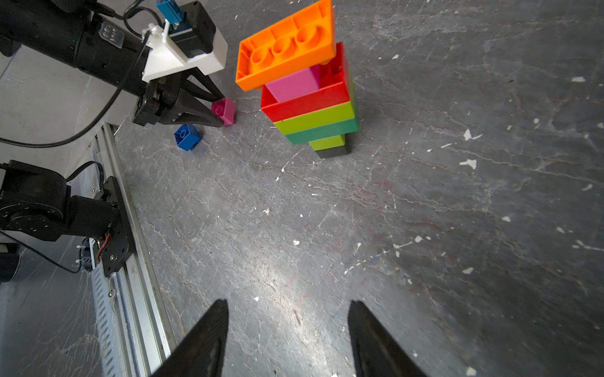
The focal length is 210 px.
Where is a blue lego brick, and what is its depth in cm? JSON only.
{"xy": [187, 138], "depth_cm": 33.8}
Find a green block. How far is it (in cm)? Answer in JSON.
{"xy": [332, 142], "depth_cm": 21.0}
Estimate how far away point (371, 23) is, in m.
0.261
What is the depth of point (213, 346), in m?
0.077
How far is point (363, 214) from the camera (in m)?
0.205
